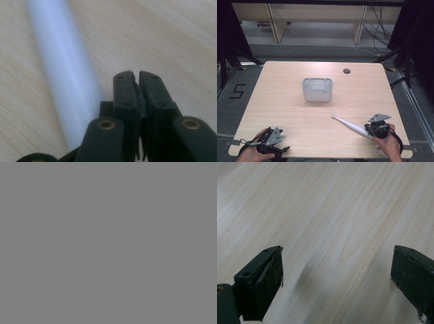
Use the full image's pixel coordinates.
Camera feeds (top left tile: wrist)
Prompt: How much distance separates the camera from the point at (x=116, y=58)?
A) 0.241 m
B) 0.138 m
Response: B

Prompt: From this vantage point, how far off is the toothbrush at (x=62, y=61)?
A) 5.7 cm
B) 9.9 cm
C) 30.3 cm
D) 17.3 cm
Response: B

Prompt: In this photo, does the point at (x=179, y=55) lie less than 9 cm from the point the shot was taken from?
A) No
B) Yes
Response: A

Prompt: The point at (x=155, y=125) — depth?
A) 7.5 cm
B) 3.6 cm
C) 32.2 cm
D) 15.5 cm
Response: A

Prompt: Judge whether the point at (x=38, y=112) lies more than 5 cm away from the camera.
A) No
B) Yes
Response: B

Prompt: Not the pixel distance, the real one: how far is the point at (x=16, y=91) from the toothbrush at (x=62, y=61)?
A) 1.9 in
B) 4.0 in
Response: A

